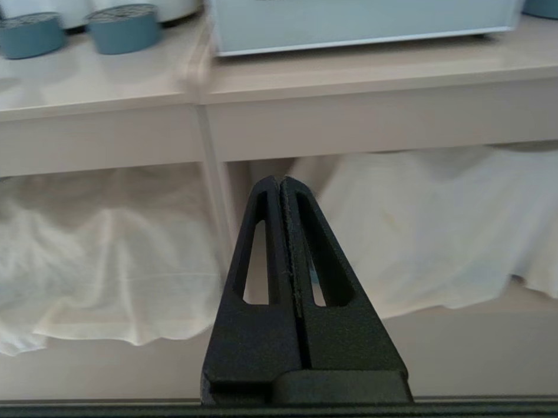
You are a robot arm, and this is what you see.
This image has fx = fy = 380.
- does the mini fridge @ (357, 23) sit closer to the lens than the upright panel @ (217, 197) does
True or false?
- true
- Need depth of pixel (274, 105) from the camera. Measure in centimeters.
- 47.5 centimeters
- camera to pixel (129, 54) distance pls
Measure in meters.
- 0.597 meters
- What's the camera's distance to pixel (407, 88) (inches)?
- 18.2 inches
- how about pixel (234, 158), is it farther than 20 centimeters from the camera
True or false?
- true
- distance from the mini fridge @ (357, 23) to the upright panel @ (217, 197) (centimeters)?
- 30.2 centimeters
